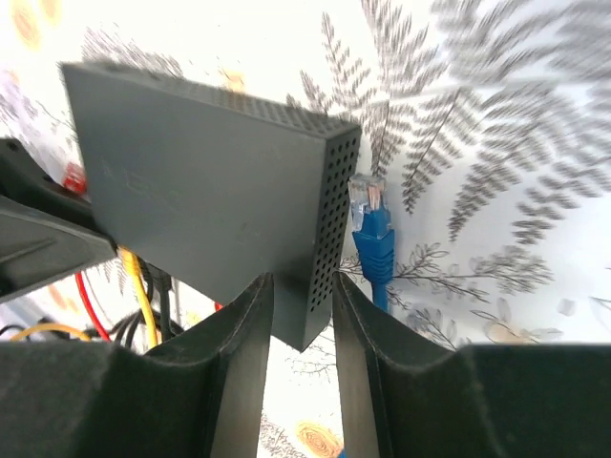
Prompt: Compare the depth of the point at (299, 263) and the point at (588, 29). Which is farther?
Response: The point at (299, 263) lies farther out.

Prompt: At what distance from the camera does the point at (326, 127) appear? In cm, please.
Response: Roughly 12.9 cm.

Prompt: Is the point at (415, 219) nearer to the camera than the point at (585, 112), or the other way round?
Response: The point at (585, 112).

